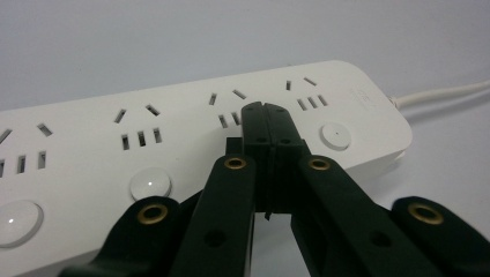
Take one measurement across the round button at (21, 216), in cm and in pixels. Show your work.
Real size ≈ 1.4 cm
Endpoints: (21, 201), (21, 244)
Size in pixels = 244 − 201 = 43 px
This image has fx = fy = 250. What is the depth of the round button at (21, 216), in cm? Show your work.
Depth = focal length × real size ÷ size in pixels = 250 × 1.4 ÷ 43 = 8.1 cm
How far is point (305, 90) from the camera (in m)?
0.138
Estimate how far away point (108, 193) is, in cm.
9.0
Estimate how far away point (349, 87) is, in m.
0.146
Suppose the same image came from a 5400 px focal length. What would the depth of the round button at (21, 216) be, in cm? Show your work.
Depth = focal length × real size ÷ size in pixels = 5400 × 1.4 ÷ 43 = 175.8 cm
